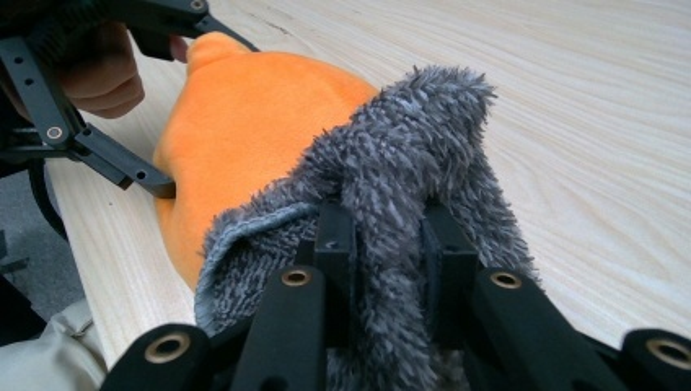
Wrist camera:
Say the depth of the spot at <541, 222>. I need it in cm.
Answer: 19.0
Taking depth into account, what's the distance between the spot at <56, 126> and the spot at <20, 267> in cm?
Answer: 136.2
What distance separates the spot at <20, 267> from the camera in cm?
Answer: 110.9
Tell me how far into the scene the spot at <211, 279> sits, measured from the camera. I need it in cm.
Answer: 9.4
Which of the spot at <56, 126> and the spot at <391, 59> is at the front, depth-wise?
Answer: spot at <56, 126>
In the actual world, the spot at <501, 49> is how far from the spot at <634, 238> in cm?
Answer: 18.9
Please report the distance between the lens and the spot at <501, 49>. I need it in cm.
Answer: 29.7
